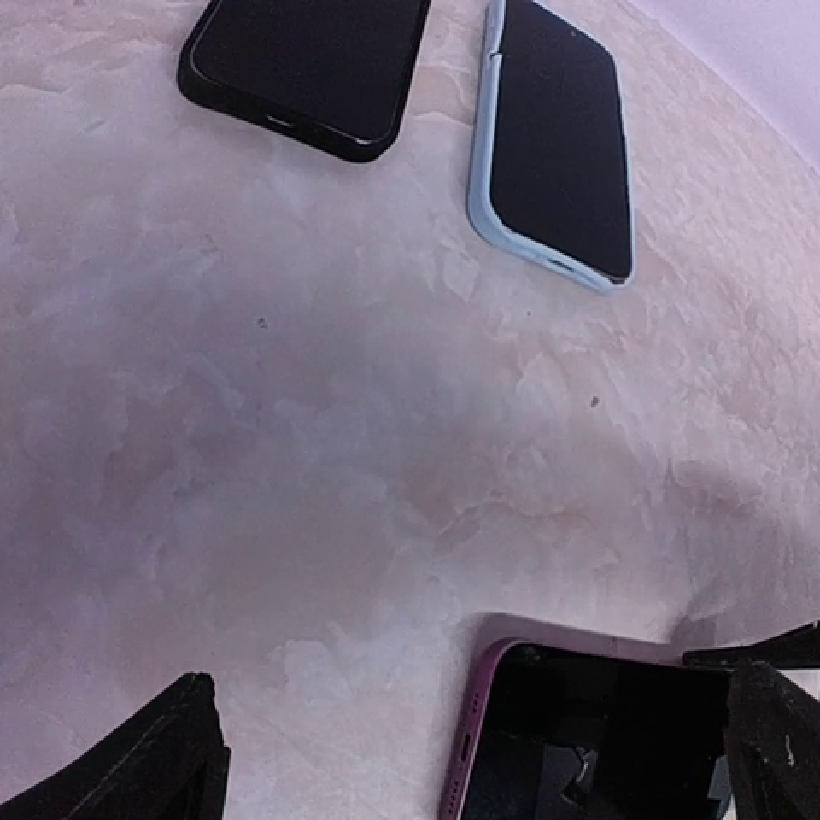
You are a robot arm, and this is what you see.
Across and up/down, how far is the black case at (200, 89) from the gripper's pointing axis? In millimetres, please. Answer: left 80 mm, then up 107 mm
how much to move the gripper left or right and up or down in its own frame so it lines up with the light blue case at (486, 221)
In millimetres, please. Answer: right 6 mm, then up 58 mm
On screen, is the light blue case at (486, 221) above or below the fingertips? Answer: above
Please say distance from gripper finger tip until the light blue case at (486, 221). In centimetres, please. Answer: 15.7 cm
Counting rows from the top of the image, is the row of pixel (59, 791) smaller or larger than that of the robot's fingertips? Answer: larger
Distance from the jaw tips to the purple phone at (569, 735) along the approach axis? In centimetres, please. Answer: 5.0 cm
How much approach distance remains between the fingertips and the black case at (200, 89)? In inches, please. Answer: 4.5 in
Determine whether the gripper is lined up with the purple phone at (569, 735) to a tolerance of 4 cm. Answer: nope
